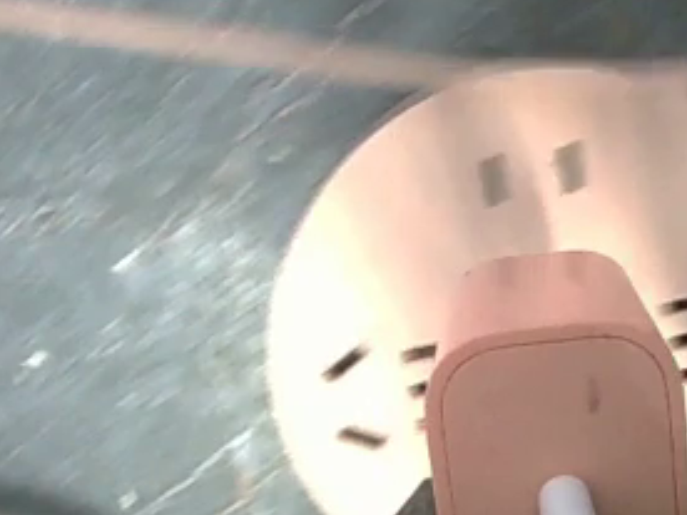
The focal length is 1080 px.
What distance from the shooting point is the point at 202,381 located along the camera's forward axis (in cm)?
22.1

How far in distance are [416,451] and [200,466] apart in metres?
0.055

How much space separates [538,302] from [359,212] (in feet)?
0.216

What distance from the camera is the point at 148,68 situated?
0.687ft

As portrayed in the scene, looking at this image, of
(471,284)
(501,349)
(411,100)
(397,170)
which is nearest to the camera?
(501,349)

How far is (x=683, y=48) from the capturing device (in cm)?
19.8

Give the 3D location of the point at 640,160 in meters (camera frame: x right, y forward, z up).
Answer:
(0.049, 0.174, 0.016)

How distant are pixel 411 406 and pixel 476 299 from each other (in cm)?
6.4

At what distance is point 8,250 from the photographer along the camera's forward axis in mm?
219

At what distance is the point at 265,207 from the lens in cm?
21.2

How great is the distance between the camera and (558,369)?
0.353ft

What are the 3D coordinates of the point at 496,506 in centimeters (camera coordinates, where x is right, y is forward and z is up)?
(1.6, 11.0, -2.6)

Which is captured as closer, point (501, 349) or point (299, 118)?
point (501, 349)

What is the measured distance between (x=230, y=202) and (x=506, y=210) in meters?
0.058

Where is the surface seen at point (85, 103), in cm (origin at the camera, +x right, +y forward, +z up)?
(-4.4, 21.2, 2.7)

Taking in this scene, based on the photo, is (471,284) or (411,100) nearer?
(471,284)

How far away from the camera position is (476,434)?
11.0cm

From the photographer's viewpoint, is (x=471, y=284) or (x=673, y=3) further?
(x=673, y=3)

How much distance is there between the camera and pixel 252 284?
21.6 cm

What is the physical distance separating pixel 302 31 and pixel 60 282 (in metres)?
0.066

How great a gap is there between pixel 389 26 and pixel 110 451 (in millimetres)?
100

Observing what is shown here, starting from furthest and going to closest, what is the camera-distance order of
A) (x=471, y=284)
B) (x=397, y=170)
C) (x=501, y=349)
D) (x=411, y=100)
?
(x=411, y=100) → (x=397, y=170) → (x=471, y=284) → (x=501, y=349)

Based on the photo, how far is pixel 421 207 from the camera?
0.588 ft
